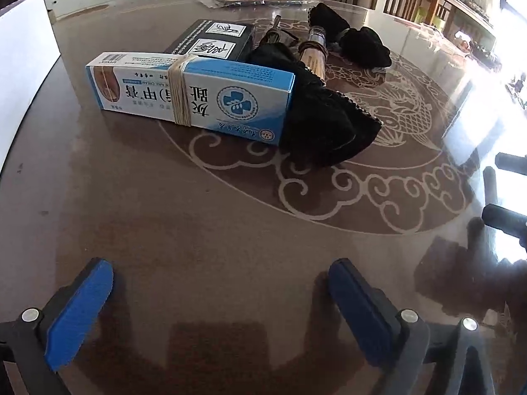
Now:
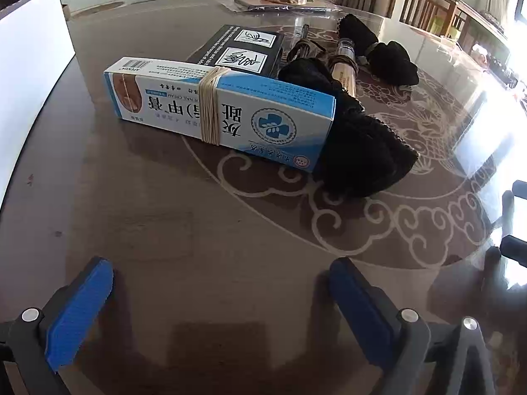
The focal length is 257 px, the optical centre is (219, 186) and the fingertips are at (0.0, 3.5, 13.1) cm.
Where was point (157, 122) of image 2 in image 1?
[135, 109]
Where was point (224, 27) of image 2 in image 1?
[198, 21]
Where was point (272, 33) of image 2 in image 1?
[243, 24]
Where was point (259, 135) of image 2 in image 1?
[225, 112]
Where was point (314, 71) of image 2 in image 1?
[276, 52]
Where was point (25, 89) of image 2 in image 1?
[11, 88]
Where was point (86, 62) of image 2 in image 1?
[71, 61]
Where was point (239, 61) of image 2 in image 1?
[208, 49]
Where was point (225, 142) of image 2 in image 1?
[196, 122]
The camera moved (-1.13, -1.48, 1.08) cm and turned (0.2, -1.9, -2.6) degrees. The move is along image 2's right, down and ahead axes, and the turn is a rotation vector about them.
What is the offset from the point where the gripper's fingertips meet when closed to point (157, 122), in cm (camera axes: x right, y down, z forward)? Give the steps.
Same point in image 1: (135, 109)
Lens distortion: too large to triangulate
Depth by eye ≈ 16.2 cm
Right of the camera ≈ -4.0 cm
Down from the camera ≈ -4.2 cm
From the fingertips = (right, down, depth) - fingertips = (-4.0, -4.2, 16.2) - (0.0, 3.5, 13.1) = (-4.0, -7.7, 3.1) cm
Between the fingers? no
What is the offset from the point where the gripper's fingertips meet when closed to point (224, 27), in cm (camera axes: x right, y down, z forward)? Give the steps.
Same point in image 1: (198, 21)
Lens distortion: too large to triangulate
Depth by eye ≈ 20.1 cm
Right of the camera ≈ 0.5 cm
Down from the camera ≈ -14.5 cm
From the fingertips = (right, down, depth) - fingertips = (0.5, -14.5, 20.1) - (0.0, 3.5, 13.1) = (0.5, -18.0, 7.0) cm
Between the fingers? no
